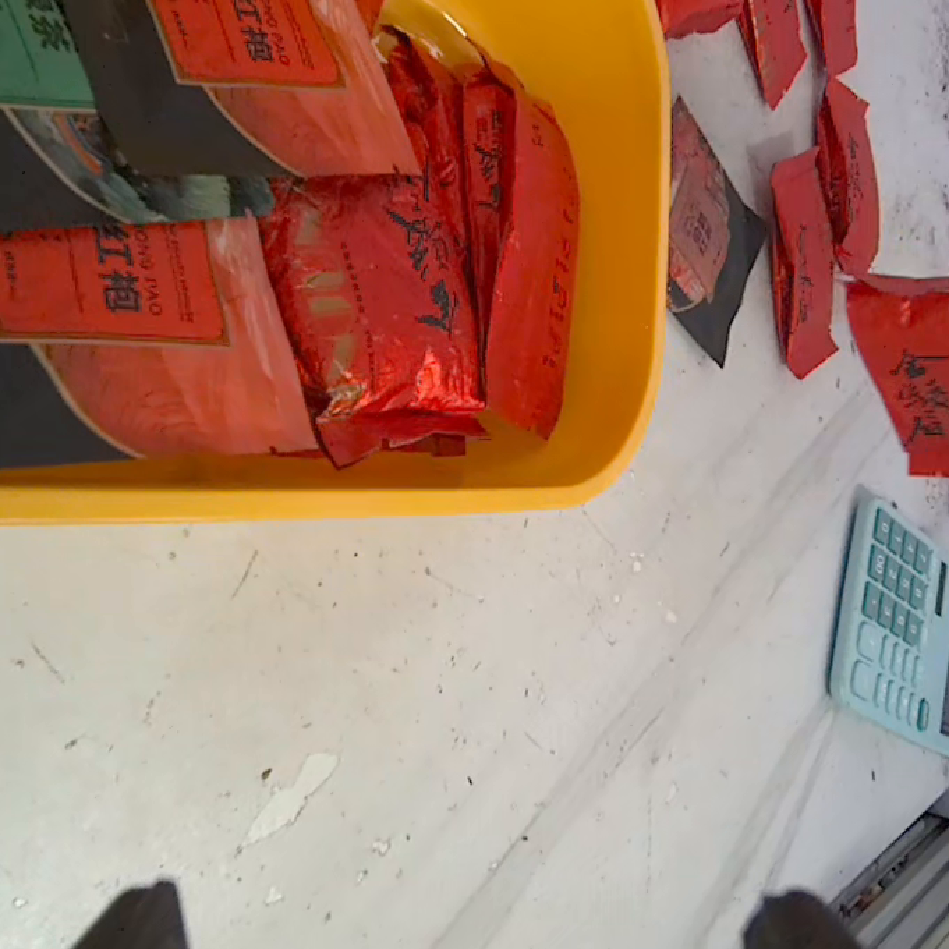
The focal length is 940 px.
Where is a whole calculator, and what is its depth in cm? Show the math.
Location: (909, 622)
Endpoints: (898, 736), (927, 535)
Span in the image = √((927 − 898)² + (736 − 535)²) = 203 px
Actual span ≈ 12.0 cm
Depth = focal length × actual span ÷ span in the image = 940 × 12.0 ÷ 203 = 55.6 cm
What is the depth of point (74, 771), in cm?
22.7
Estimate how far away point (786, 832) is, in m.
0.507
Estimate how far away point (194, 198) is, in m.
0.197
